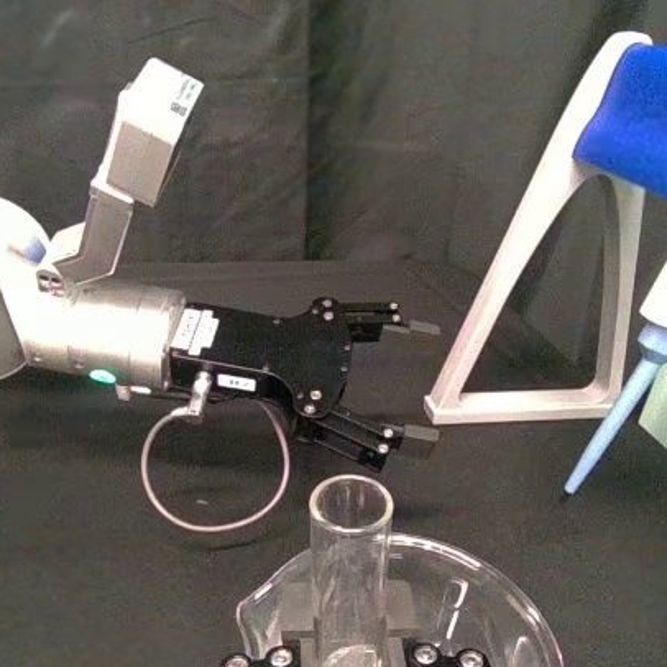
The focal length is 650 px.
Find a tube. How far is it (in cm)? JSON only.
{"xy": [352, 508], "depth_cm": 13.9}
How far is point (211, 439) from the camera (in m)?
0.472
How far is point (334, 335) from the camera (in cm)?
36.8
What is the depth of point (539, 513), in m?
0.434
